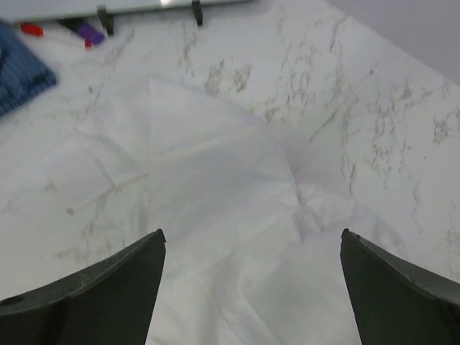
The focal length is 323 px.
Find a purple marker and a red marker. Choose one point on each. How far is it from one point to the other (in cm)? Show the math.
Purple marker: pixel (88, 34), depth ≈ 49.1 cm
Red marker: pixel (26, 29), depth ≈ 48.9 cm
Offset across the image ≈ 9.4 cm
Depth offset = 49.1 - 48.9 = 0.2 cm
Distance = sqrt(offset across the image^2 + depth offset^2) = sqrt(9.4^2 + 0.2^2) = 9.4 cm
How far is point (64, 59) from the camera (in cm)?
48.7
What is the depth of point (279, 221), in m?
0.34
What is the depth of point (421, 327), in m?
0.08
